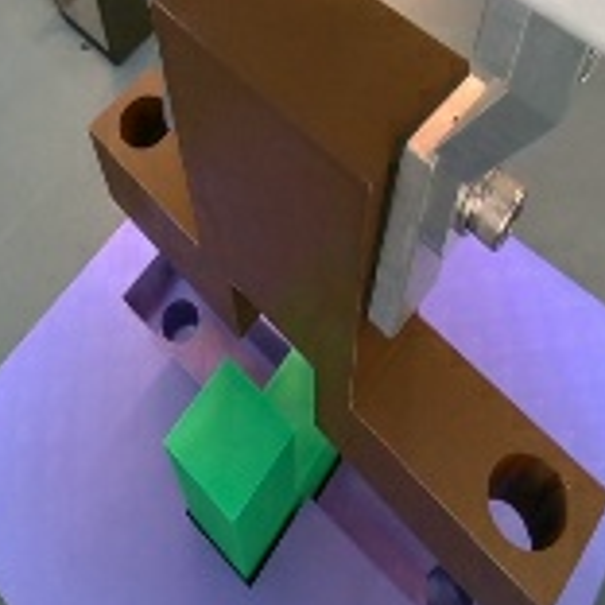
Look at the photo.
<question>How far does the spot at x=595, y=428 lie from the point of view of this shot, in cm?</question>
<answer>It's roughly 25.2 centimeters from the lens.</answer>
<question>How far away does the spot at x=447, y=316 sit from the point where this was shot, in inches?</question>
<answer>10.7 inches.</answer>
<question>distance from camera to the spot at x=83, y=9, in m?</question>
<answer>Roughly 0.422 meters.</answer>
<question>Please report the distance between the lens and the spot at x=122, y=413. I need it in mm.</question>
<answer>The depth is 251 millimeters.</answer>
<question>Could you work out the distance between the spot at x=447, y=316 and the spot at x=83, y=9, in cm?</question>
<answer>Roughly 31.1 centimeters.</answer>
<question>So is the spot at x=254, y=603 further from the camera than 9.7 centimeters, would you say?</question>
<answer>yes</answer>
